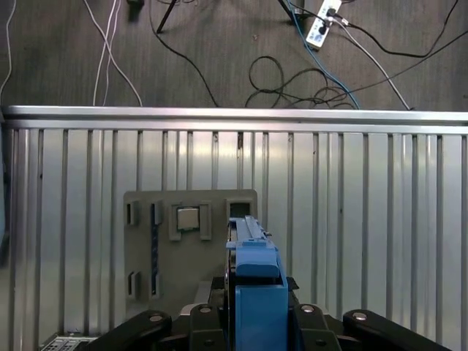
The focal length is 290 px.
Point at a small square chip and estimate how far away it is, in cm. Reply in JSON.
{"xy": [188, 219], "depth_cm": 44.1}
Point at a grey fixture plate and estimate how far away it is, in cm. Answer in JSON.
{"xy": [189, 249], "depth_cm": 44.9}
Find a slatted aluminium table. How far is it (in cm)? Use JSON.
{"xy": [366, 219], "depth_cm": 46.1}
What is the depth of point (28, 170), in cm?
46.1
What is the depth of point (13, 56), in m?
1.33
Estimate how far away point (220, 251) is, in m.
0.45
